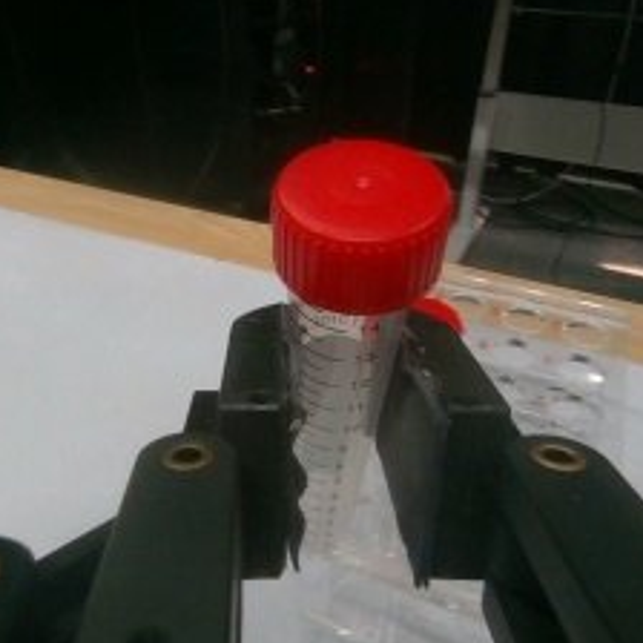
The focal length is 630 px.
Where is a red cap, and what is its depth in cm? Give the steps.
Position in the image: (363, 202)
Opposite edges: (274, 228), (446, 228)
Apparent size = 446 − 274 = 172 px
Actual size ≈ 1.7 cm
Depth = focal length × actual size / apparent size = 630 × 1.7 / 172 = 6.2 cm
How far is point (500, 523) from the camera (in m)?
0.07
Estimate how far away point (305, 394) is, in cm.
8.2
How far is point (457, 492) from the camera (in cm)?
7.3
